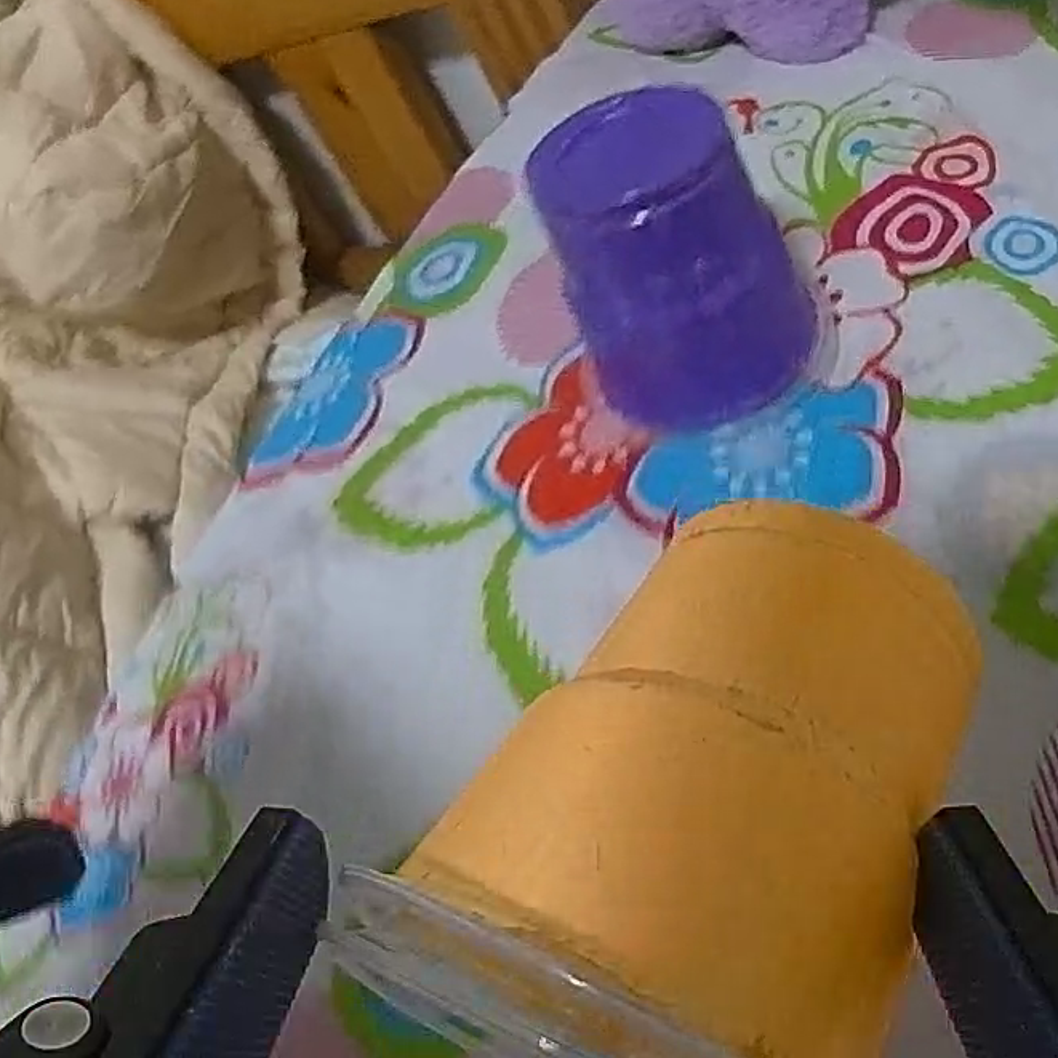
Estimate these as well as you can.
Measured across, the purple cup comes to fifty-six millimetres.
